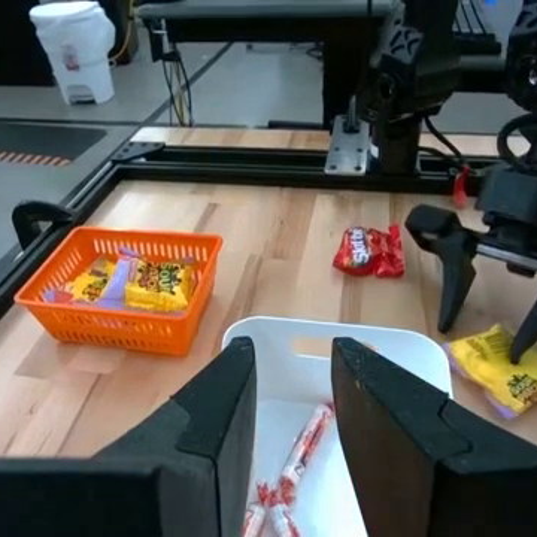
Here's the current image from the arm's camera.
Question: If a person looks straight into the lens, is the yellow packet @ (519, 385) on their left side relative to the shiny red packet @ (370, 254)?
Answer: yes

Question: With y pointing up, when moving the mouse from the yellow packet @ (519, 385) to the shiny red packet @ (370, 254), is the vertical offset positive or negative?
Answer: positive

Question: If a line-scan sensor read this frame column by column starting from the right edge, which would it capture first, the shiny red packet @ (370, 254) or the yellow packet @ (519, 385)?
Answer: the yellow packet

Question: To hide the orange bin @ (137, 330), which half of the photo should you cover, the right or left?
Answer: left

